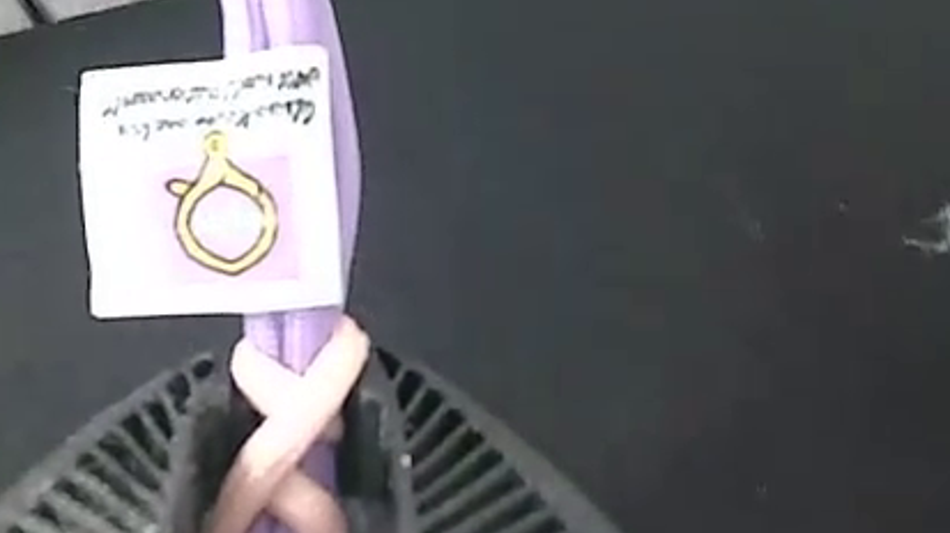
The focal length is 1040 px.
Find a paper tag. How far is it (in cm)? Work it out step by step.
Location: (203, 157)
Opposite edges: (84, 193), (334, 175)
Size in the image = sqrt((334 - 84)**2 + (193 - 175)**2) = 251 px
Physical size ~ 3.0 cm
Distance from the camera = focal length * physical size / size in the image = 1040 * 3.0 / 251 = 12.4 cm
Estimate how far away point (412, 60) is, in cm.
40.8
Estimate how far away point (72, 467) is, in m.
0.11
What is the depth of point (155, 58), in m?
0.44
